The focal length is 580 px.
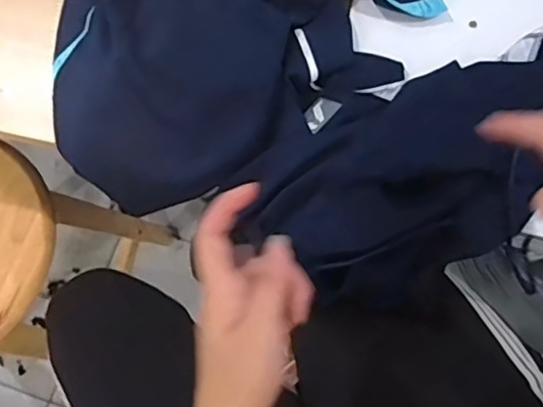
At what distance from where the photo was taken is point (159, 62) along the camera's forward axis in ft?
1.77

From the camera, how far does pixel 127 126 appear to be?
0.56m

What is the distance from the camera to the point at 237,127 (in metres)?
0.56

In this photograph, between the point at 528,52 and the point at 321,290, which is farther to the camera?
the point at 528,52

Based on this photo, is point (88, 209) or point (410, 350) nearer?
point (410, 350)

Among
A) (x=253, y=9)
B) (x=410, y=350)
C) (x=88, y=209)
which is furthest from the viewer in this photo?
(x=88, y=209)

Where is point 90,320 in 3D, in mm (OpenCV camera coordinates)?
(-191, 122, 635)

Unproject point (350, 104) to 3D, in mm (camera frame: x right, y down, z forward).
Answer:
(81, -101, 576)

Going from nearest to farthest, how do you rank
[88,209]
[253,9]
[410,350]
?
1. [410,350]
2. [253,9]
3. [88,209]

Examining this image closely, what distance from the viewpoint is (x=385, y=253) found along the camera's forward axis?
504mm

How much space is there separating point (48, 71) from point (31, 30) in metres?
0.05

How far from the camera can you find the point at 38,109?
60.2 centimetres

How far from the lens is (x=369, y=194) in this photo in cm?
51.3

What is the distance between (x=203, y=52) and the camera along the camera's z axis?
0.54 metres

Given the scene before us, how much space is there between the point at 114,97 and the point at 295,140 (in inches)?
7.07

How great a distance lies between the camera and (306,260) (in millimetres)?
516

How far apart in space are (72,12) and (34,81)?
8.5 centimetres

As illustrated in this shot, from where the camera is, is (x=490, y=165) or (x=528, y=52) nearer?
(x=490, y=165)

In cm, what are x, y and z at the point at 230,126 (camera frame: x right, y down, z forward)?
(-3.9, -7.6, 55.7)

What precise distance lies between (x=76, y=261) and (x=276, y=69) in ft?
3.06

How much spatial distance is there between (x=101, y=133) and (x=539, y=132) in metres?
0.39

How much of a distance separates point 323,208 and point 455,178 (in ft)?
0.40

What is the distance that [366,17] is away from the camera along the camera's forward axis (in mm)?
605
